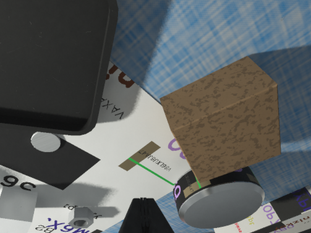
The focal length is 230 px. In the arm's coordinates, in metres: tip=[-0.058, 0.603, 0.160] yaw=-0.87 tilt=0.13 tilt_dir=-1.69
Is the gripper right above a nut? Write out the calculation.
Nut: pixel (80, 215)
Where the gripper would land: (127, 110)
Error right in the picture ~ -0.054 m
Error up in the picture ~ -0.134 m
Picture right, in the arm's axes = (cos(yaw), sin(yaw)) = (cos(-0.87), sin(-0.87)) = (0.645, -0.764)
Picture up, in the arm's axes = (-sin(yaw), cos(yaw)) = (0.764, 0.645)
Move = error right * picture right + error up * picture up = -0.054 * (0.645, -0.764) + (-0.134) * (0.764, 0.645) = (-0.137, -0.045) m
Goal = tip + move = (-0.058, 0.603) + (-0.137, -0.045) = (-0.195, 0.558) m
Distance to move = sqrt((-0.137)**2 + (-0.045)**2) = 0.144 m
Lined up (within 0.02 m)? 0.144 >= 0.02, so no
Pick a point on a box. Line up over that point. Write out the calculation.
Box: pixel (225, 119)
Where the gripper would land: (127, 110)
Error right in the picture ~ 0.057 m
Error up in the picture ~ 0.018 m, ignoring height (the point only appears below the landing spot because of the viewpoint)
Picture right, in the arm's axes = (cos(yaw), sin(yaw)) = (cos(-0.87), sin(-0.87)) = (0.645, -0.764)
Picture up, in the arm's axes = (-sin(yaw), cos(yaw)) = (0.764, 0.645)
Move = error right * picture right + error up * picture up = 0.057 * (0.645, -0.764) + 0.018 * (0.764, 0.645) = (0.051, -0.032) m
Goal = tip + move = (-0.058, 0.603) + (0.051, -0.032) = (-0.007, 0.571) m
Distance to move = sqrt(0.051**2 + (-0.032)**2) = 0.060 m
Already lined up (within 0.02 m)? 0.060 >= 0.02, so no
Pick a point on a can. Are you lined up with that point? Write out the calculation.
Can: pixel (217, 198)
Where the gripper would land: (127, 110)
Error right in the picture ~ 0.081 m
Error up in the picture ~ -0.080 m
Picture right, in the arm's axes = (cos(yaw), sin(yaw)) = (cos(-0.87), sin(-0.87)) = (0.645, -0.764)
Picture up, in the arm's axes = (-sin(yaw), cos(yaw)) = (0.764, 0.645)
Move = error right * picture right + error up * picture up = 0.081 * (0.645, -0.764) + (-0.080) * (0.764, 0.645) = (-0.009, -0.113) m
Goal = tip + move = (-0.058, 0.603) + (-0.009, -0.113) = (-0.067, 0.490) m
Distance to move = sqrt((-0.009)**2 + (-0.113)**2) = 0.113 m
Lined up (within 0.02 m)? 0.113 >= 0.02, so no
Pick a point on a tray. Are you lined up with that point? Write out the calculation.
Tray: pixel (18, 62)
Where the gripper would land: (127, 110)
Error right in the picture ~ -0.068 m
Error up in the picture ~ 0.044 m
Picture right, in the arm's axes = (cos(yaw), sin(yaw)) = (cos(-0.87), sin(-0.87)) = (0.645, -0.764)
Picture up, in the arm's axes = (-sin(yaw), cos(yaw)) = (0.764, 0.645)
Move = error right * picture right + error up * picture up = -0.068 * (0.645, -0.764) + 0.044 * (0.764, 0.645) = (-0.010, 0.080) m
Goal = tip + move = (-0.058, 0.603) + (-0.010, 0.080) = (-0.068, 0.683) m
Distance to move = sqrt((-0.010)**2 + 0.080**2) = 0.081 m
Lined up (within 0.02 m)? 0.081 >= 0.02, so no
